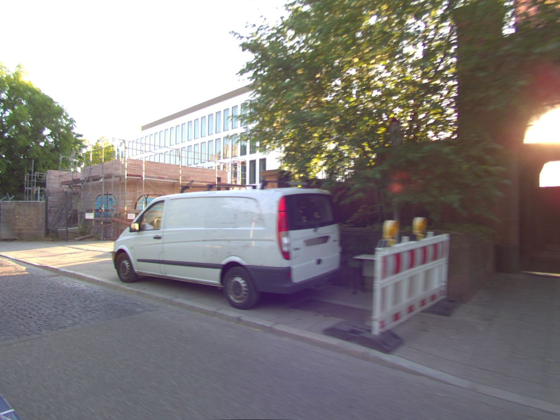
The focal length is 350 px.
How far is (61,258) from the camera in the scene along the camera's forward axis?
1207 centimetres

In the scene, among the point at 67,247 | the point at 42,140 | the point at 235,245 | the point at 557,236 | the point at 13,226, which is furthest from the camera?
the point at 42,140

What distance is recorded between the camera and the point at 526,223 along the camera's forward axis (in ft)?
27.1

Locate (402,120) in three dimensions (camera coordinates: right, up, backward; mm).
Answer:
(2072, 1474, -6093)

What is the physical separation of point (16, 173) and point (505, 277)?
4504cm

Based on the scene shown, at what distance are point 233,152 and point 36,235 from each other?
3151 centimetres

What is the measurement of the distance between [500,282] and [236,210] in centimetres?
550

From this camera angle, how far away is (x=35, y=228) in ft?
61.1

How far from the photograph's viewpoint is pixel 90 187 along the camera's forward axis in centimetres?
2300

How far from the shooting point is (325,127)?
17.7 ft

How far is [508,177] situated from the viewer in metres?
5.45

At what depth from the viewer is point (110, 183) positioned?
21061mm

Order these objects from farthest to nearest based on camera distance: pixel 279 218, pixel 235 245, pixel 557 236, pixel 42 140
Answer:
pixel 42 140 → pixel 557 236 → pixel 235 245 → pixel 279 218

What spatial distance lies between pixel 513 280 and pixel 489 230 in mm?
1104

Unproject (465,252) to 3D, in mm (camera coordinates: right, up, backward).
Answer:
(2910, -651, -5731)

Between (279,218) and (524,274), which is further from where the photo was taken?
(524,274)

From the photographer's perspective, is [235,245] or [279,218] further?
[235,245]

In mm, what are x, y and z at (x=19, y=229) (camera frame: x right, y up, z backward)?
(-14533, -1033, -18502)

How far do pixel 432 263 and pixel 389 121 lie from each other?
228cm

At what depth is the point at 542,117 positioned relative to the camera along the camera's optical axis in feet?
23.6

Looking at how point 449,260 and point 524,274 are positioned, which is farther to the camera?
point 524,274

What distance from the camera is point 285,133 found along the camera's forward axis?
6491 mm

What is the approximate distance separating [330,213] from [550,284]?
456cm
